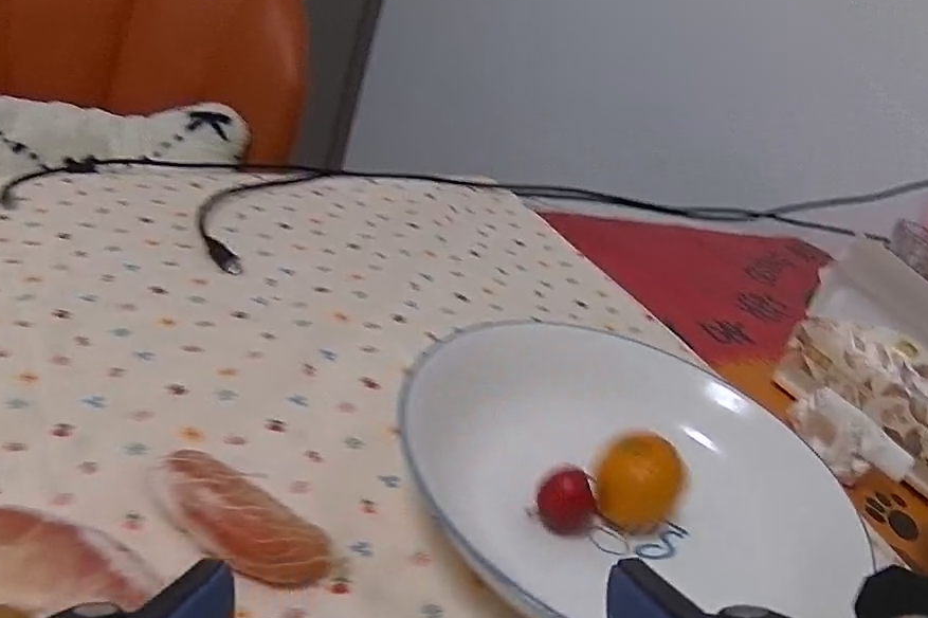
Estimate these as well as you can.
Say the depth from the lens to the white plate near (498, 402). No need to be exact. 34 centimetres
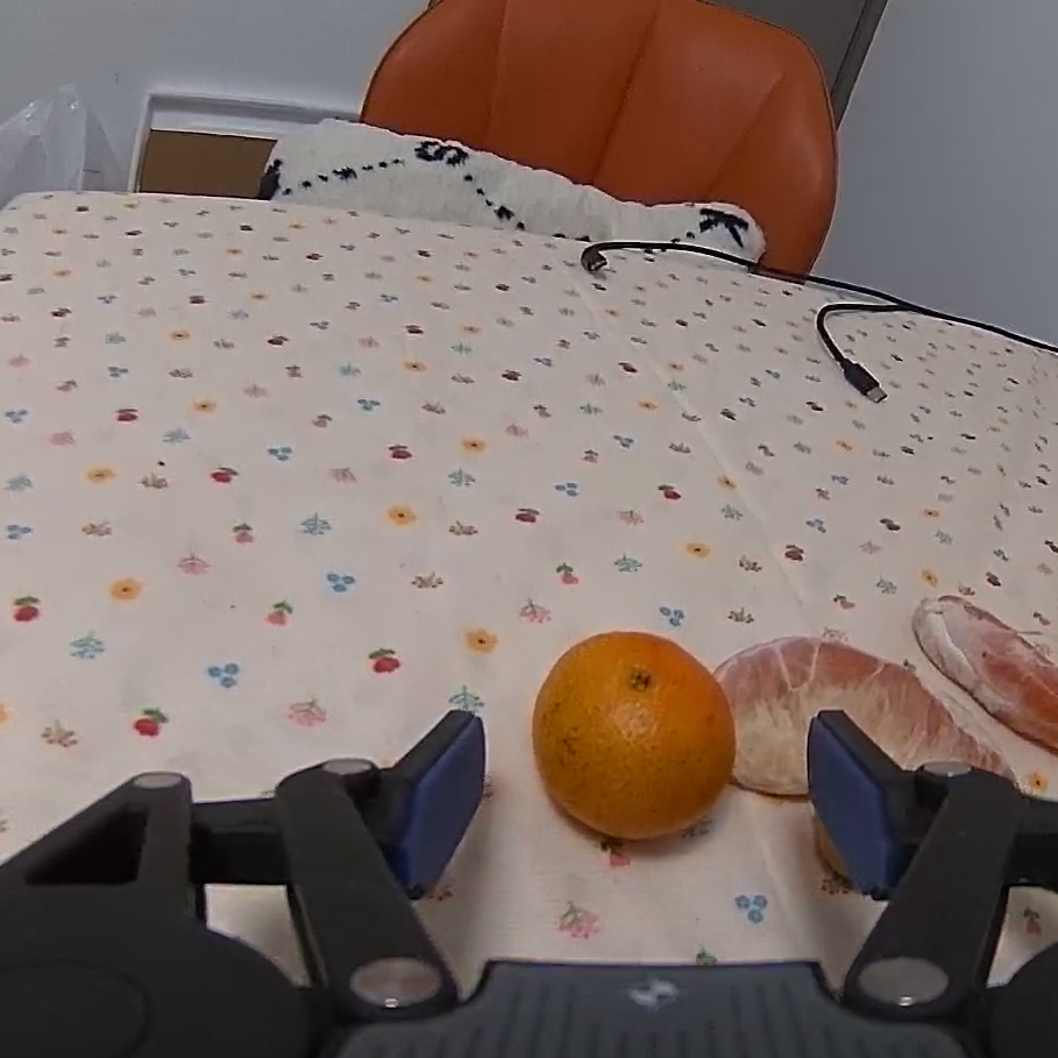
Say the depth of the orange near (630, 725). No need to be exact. 16 centimetres
